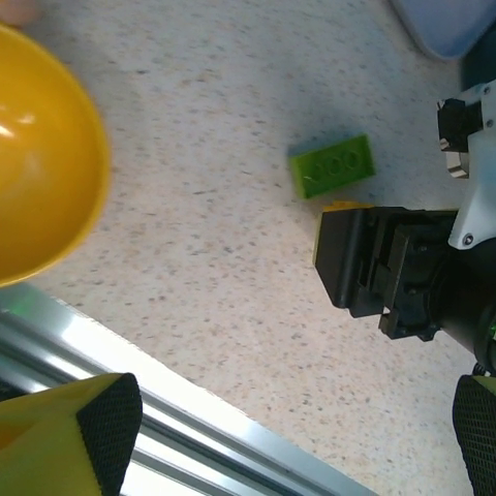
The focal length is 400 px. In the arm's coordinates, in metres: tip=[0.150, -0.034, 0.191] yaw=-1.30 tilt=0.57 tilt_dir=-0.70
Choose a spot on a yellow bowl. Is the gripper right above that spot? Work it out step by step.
Yellow bowl: at (11, 154)
Where the gripper would land: (163, 260)
Offset right in the image: about -0.075 m
Offset up in the image: about 0.063 m
Image right, in the arm's axes = (cos(yaw), sin(yaw)) = (cos(-1.30), sin(-1.30)) = (0.267, -0.964)
Image up, in the arm's axes = (-sin(yaw), cos(yaw)) = (0.964, 0.267)
Move = offset right * image right + offset up * image up = -0.075 * (0.267, -0.964) + 0.063 * (0.964, 0.267) = (0.041, 0.089) m
New position = tip + move = (0.150, -0.034) + (0.041, 0.089) = (0.191, 0.055) m
Distance to move = sqrt(0.041^2 + 0.089^2) = 0.098 m
Lined up (within 0.02 m)? 0.098 >= 0.02, so no
